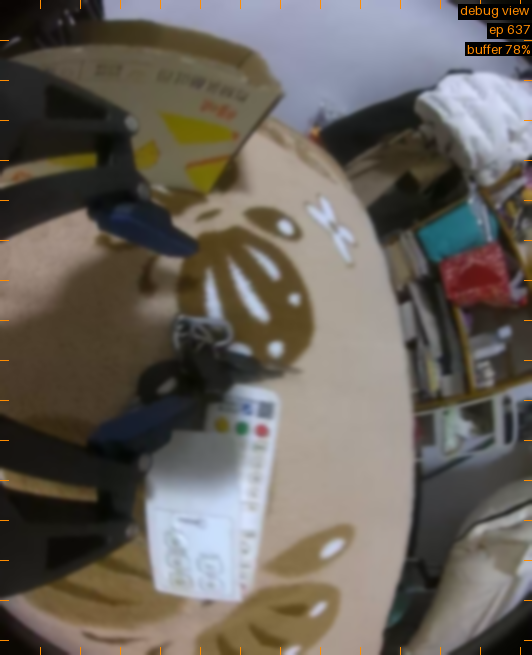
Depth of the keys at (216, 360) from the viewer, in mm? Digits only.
135
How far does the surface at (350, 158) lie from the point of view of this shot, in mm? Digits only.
823
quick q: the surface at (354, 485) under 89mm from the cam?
No
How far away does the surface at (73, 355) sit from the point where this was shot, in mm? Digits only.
106
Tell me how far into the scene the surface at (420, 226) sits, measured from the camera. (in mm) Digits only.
777
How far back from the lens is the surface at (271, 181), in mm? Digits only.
241
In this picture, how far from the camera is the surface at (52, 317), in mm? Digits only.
103
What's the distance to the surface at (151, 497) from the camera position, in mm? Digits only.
96
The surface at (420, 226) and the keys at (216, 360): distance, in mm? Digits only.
994
